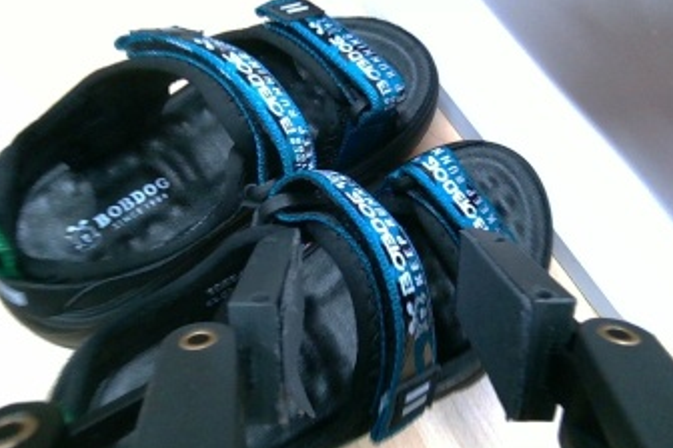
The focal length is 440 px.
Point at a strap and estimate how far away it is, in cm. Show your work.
Position in the image: (239, 73)
Opposite edges: (155, 30), (313, 149)
Size in pixels = √((313 - 155)² + (149 - 30)²) = 198 px
Real size ≈ 5.9 cm
Depth = focal length · real size / size in pixels = 440 · 5.9 / 198 = 13.1 cm
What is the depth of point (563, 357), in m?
0.071
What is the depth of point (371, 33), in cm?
19.1
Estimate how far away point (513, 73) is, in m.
0.224
